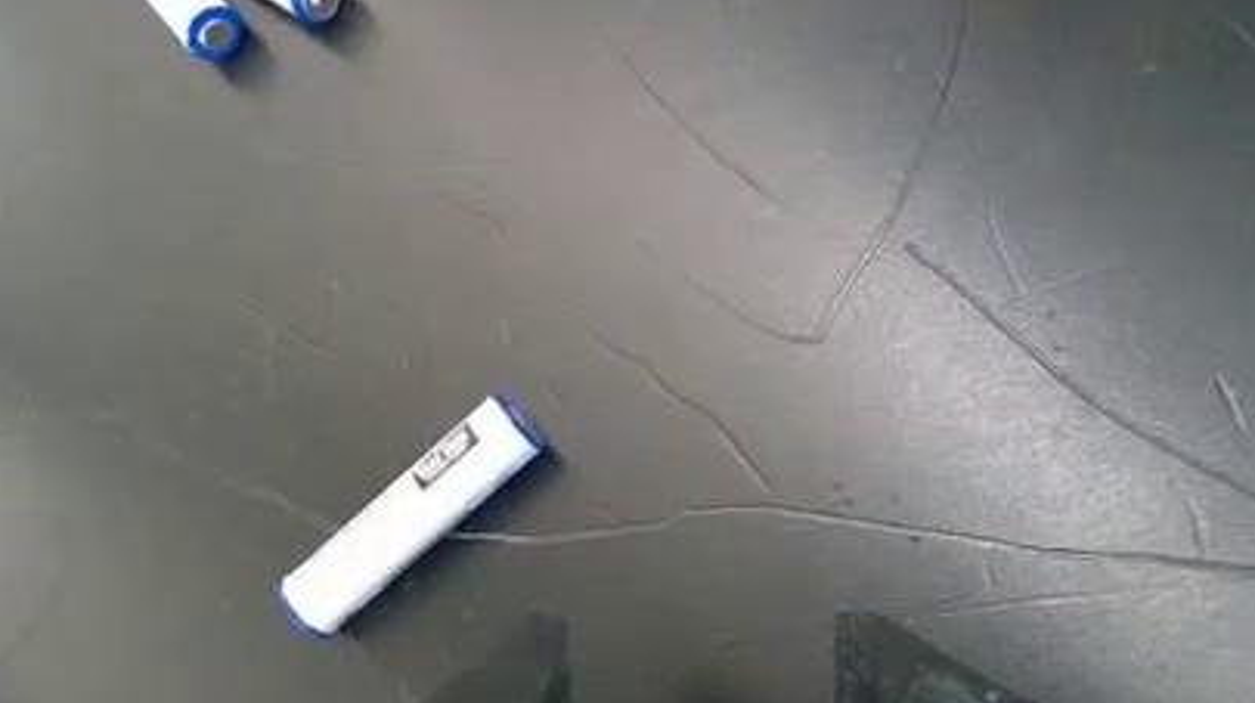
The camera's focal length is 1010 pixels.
The overall length of the single white battery at (410,512) works out to 1.7 inches.
The true width of the single white battery at (410,512) is 0.4 inches.
